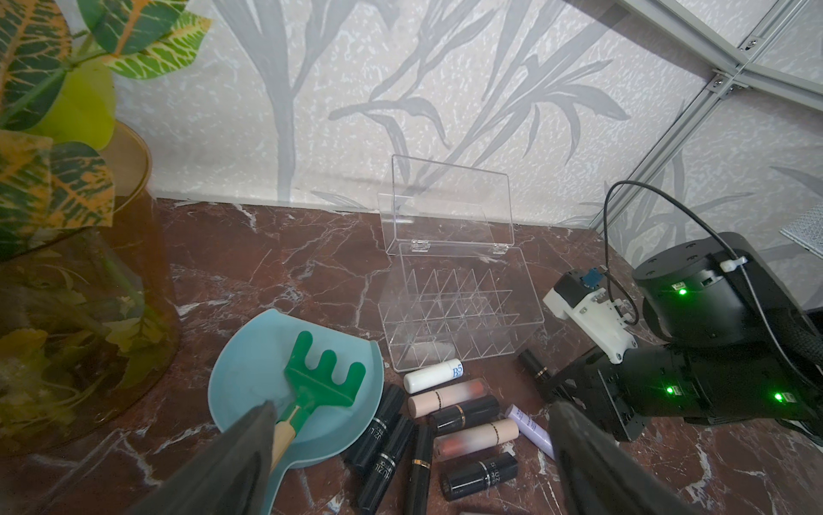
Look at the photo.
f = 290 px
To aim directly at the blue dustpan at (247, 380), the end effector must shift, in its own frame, down.
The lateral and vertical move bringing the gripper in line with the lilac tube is 13.4cm right and 20.7cm down.
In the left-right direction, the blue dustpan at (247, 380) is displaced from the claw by 14.8cm left.
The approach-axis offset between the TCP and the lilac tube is 13.1cm.
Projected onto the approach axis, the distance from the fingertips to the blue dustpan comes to 12.4cm.
